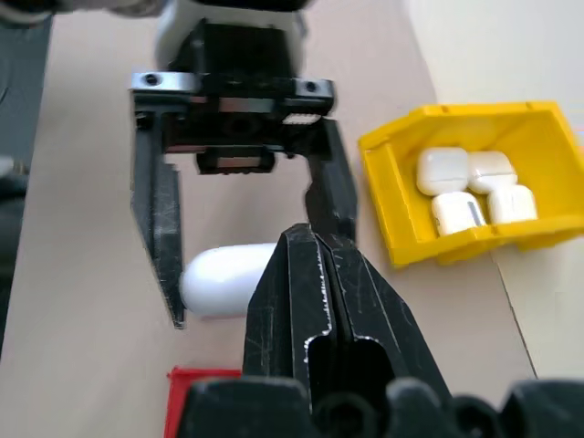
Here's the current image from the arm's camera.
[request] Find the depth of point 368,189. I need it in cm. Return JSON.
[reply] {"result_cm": 32.6}
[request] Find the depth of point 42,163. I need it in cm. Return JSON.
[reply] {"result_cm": 27.7}
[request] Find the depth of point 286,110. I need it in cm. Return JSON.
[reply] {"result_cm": 14.5}
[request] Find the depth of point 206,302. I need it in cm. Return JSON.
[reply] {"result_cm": 10.5}
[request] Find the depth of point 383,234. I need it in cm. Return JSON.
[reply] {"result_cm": 30.8}
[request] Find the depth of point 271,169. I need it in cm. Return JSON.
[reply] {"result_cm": 17.9}
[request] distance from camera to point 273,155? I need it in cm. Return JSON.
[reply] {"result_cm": 17.1}
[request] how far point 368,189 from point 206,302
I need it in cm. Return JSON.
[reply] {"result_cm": 24.7}
